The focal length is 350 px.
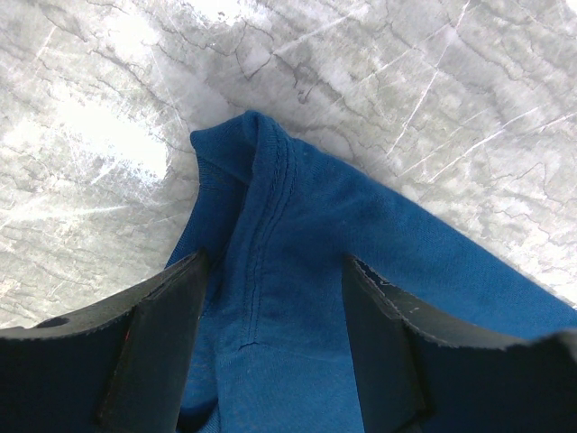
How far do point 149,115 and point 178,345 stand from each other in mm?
81

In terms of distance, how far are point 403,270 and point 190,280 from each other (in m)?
0.09

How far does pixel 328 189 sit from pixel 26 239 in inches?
4.87

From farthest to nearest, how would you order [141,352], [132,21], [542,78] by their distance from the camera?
[542,78]
[132,21]
[141,352]

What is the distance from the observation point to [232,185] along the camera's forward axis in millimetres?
138

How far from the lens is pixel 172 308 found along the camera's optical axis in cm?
10.8

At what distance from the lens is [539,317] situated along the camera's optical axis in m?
0.18

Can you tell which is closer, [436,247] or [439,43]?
[439,43]

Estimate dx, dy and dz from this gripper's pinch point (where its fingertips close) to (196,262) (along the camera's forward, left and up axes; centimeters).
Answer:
(-1.6, 2.9, 0.1)

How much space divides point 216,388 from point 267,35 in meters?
0.16

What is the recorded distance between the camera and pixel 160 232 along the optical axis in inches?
5.75

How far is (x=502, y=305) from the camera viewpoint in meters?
0.17

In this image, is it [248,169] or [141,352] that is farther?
[248,169]

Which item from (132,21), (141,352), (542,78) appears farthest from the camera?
(542,78)

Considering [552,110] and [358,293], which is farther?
[552,110]

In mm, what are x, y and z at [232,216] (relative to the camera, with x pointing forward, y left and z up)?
(143, 22, 1)

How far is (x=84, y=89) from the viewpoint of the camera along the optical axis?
0.12 meters

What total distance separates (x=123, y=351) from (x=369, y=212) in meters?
0.10

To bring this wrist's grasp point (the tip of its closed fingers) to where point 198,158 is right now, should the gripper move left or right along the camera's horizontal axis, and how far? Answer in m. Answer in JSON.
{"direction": "left", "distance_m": 0.028}

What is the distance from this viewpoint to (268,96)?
12.8cm

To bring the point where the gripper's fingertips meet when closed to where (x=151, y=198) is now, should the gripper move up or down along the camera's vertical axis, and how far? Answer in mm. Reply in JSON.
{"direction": "up", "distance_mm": 26}

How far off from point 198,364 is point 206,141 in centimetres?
10.6

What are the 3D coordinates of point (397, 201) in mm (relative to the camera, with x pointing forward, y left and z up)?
(147, -46, 7)

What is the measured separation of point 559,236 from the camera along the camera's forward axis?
0.550ft

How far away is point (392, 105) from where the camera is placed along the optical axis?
0.13m

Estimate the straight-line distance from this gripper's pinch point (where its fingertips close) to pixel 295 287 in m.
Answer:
0.02

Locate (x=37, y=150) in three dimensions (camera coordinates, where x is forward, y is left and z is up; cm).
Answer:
(12.8, 9.1, 2.5)
